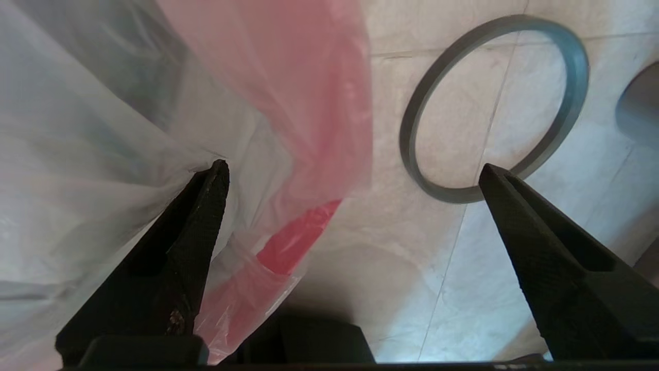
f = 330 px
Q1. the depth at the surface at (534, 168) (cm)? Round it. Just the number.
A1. 53

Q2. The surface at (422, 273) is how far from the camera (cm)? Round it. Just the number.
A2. 64

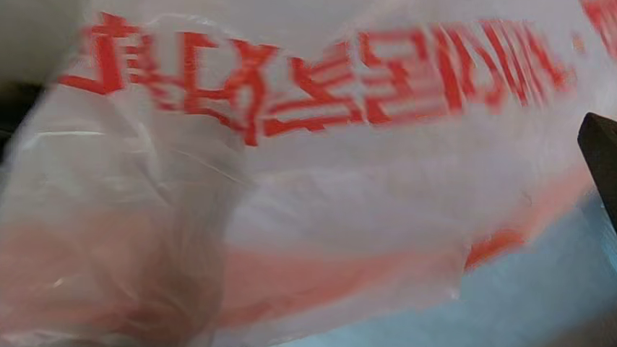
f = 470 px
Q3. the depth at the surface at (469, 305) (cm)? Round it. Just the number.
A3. 77

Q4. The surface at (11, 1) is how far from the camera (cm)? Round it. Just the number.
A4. 58

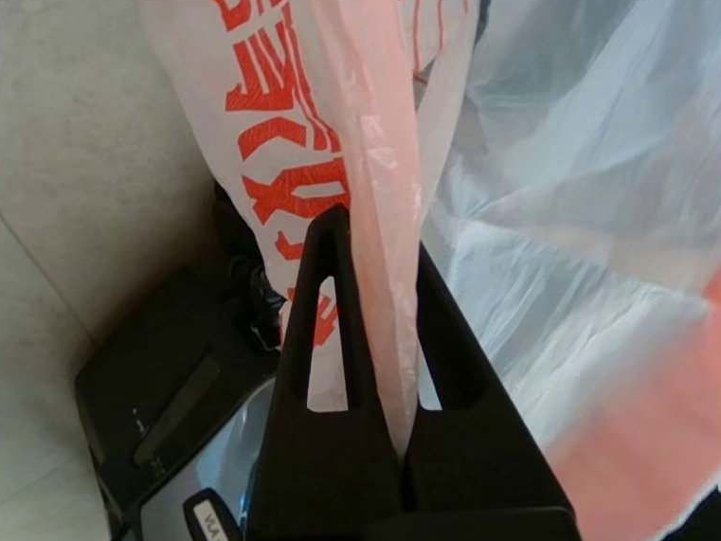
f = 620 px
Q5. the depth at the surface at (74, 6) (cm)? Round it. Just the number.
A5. 41

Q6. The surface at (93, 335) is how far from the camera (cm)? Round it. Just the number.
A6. 61

